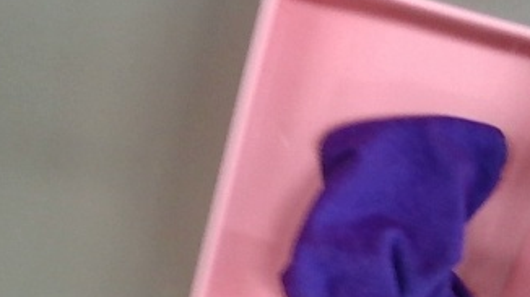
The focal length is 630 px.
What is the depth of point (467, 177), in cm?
45.0
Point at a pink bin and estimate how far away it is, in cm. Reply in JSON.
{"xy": [251, 180], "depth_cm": 47.6}
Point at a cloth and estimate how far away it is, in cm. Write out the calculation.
Pixel: (397, 236)
Edge pixels: (301, 228), (460, 260)
Apparent size = sqrt((460 - 301)^2 + (260 - 228)^2) = 162 px
True size ≈ 11.5 cm
Distance from the camera = focal length * true size / apparent size = 630 * 11.5 / 162 = 44.7 cm
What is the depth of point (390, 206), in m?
0.441
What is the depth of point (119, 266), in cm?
49.9
